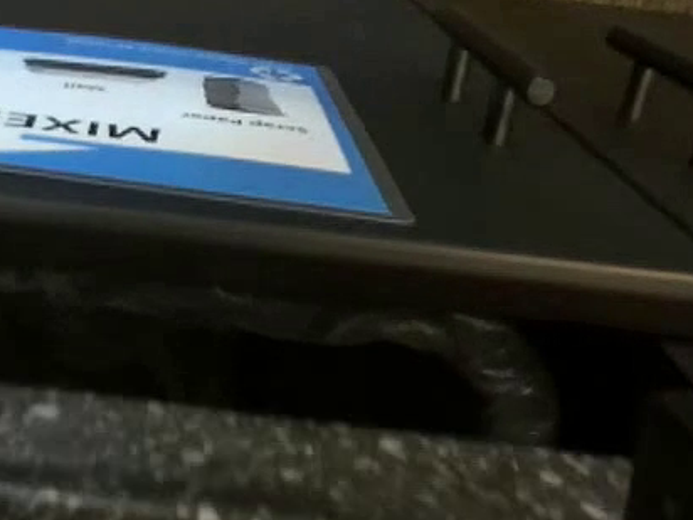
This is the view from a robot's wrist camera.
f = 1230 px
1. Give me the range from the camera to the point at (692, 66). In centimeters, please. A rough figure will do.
~54 cm
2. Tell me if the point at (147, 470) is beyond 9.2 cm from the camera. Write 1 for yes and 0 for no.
1
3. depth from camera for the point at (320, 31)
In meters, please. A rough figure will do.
~0.69 m
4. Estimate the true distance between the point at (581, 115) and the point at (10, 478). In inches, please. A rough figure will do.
~17 in
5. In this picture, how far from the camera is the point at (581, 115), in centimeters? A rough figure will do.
~57 cm
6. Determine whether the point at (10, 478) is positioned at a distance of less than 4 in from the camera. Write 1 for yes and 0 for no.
0
